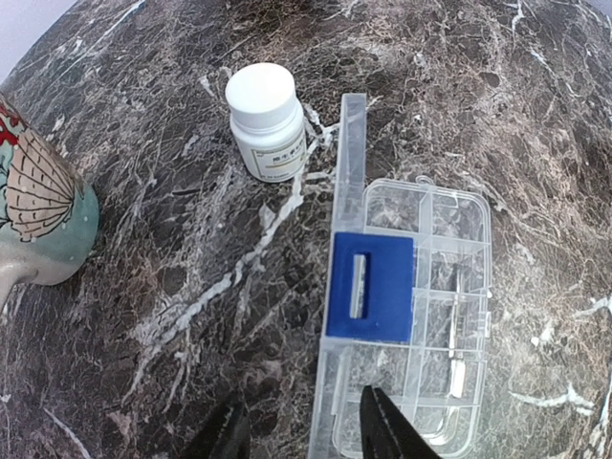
Which direction would be a mistaken instruction for sliding from the blue latch over to the white-capped bottle near (266, 119) in this image, right or left?
Right
In top-left-origin pixel coordinates, would checking whether the y of the blue latch is below the y of the white-capped bottle near (266, 119) numerically return true?
No
Which is horizontally closer to the left edge of the image, the white-capped bottle near (266, 119) or the blue latch?
The white-capped bottle
If the blue latch and the white-capped bottle near (266, 119) were towed in a line straight toward the camera, would the white-capped bottle near (266, 119) be in front?
No
